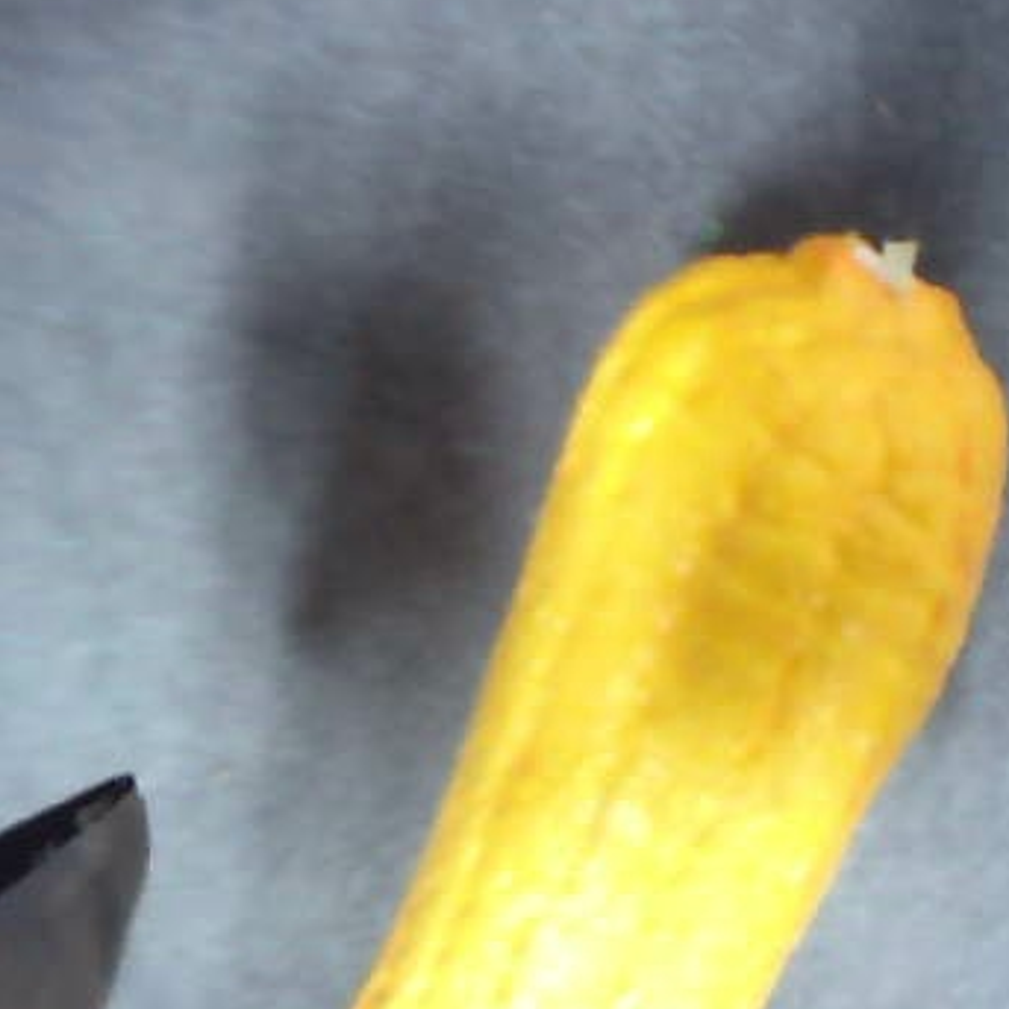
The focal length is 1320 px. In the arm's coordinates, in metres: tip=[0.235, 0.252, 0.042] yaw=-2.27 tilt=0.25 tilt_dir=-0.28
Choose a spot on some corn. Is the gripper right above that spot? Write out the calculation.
Corn: pixel (666, 831)
Going straight down, the gripper lands at: (640, 879)
Error right in the image ≈ 0.003 m
Error up in the image ≈ 0.008 m
Image right, in the arm's axes = (cos(yaw), sin(yaw)) = (cos(-2.27), sin(-2.27)) = (-0.644, -0.765)
Image up, in the arm's axes = (-sin(yaw), cos(yaw)) = (0.765, -0.644)
Move = error right * image right + error up * image up = 0.003 * (-0.644, -0.765) + 0.008 * (0.765, -0.644) = (0.004, -0.007) m
New position = tip + move = (0.235, 0.252) + (0.004, -0.007) = (0.239, 0.245) m
Distance to move = sqrt(0.004^2 + (-0.007)^2) = 0.008 m
Lined up (within 0.02 m)? 0.008 < 0.02, so yes
